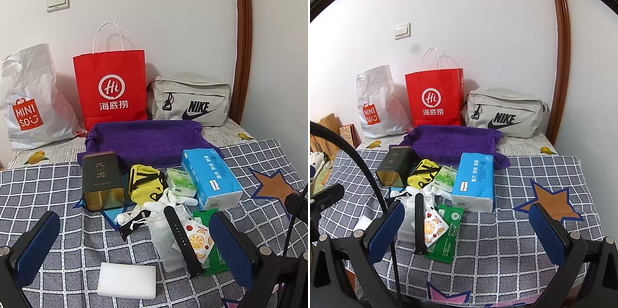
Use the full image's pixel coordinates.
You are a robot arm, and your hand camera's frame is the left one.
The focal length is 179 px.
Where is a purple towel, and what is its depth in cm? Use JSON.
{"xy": [143, 142], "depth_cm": 55.0}
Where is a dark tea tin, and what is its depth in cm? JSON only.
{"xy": [103, 182], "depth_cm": 33.2}
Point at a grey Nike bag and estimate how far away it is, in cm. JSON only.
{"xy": [191, 101], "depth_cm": 58.8}
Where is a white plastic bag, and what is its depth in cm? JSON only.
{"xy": [30, 97], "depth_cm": 42.4}
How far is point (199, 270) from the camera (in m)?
0.240
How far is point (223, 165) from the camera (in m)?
0.364
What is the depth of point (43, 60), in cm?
39.8
